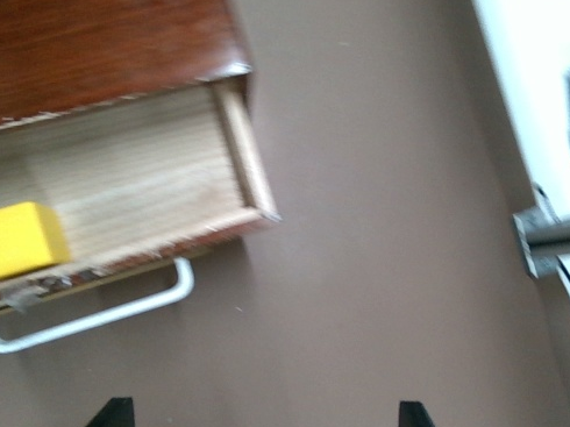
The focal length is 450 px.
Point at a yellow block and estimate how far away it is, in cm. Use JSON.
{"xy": [16, 240], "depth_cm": 32.4}
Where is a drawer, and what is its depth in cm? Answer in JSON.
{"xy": [151, 179], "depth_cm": 40.4}
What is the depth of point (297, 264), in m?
0.537
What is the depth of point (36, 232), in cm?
32.7
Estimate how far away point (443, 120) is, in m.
0.581
